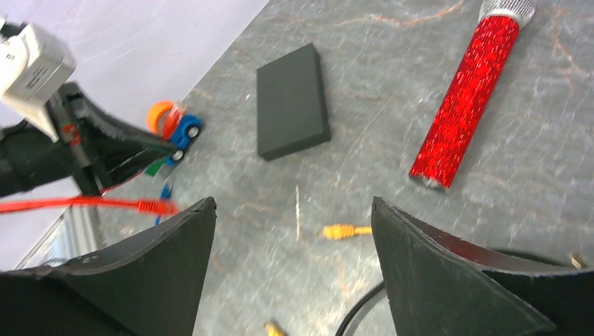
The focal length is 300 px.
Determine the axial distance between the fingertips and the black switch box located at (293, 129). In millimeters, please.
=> 210
